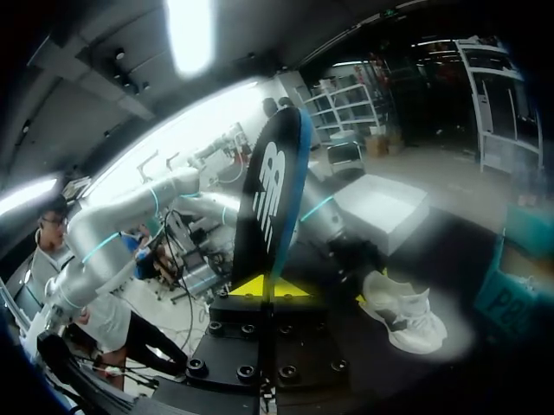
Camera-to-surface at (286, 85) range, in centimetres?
416 cm

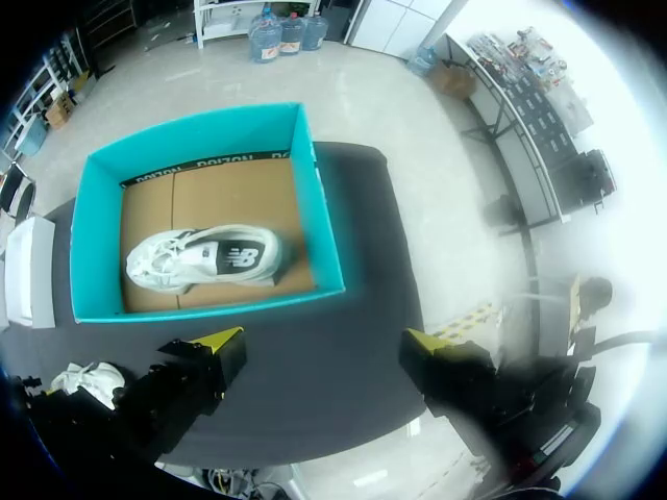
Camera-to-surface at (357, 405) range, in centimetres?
37 cm

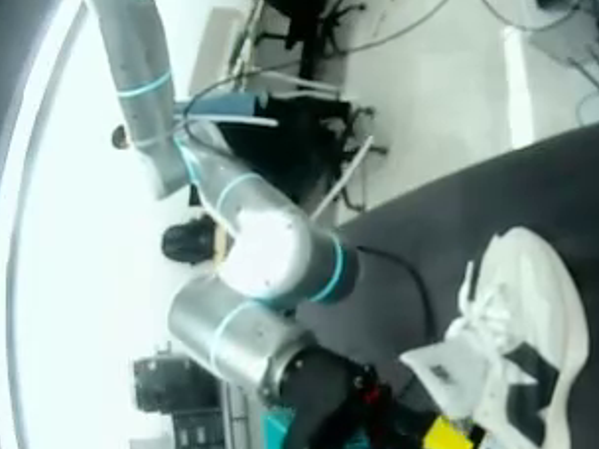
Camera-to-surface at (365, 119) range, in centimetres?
264 cm

